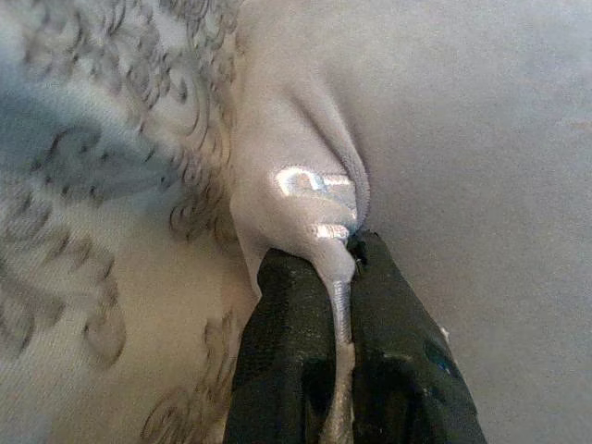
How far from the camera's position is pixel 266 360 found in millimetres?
60

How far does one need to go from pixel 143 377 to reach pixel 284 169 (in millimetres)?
68

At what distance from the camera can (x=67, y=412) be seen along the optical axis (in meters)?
0.086

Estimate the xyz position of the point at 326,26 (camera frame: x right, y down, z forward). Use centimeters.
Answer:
(0.7, -5.6, 10.7)

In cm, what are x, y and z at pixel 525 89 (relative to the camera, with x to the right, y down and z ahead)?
(6.1, -3.6, 10.2)

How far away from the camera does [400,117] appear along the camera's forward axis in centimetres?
9.8

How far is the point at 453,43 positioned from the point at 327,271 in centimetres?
7.6

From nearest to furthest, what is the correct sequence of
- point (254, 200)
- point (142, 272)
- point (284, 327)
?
point (284, 327)
point (254, 200)
point (142, 272)

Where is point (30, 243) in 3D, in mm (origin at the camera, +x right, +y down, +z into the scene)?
(-63, 5, 87)

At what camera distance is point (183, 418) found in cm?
11.0

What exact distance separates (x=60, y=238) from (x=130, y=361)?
3.6cm

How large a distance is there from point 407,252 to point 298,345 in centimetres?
4.8

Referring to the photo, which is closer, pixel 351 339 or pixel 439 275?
pixel 351 339

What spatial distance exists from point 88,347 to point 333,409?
0.063 m

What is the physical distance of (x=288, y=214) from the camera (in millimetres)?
81

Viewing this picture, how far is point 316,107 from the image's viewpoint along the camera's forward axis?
0.096 metres

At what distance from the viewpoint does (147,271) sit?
11.0 centimetres

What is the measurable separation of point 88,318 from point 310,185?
0.064 meters

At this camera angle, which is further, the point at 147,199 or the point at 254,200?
the point at 147,199

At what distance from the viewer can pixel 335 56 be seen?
10.1 centimetres

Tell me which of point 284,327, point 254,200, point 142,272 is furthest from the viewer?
point 142,272

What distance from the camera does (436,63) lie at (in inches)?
4.00
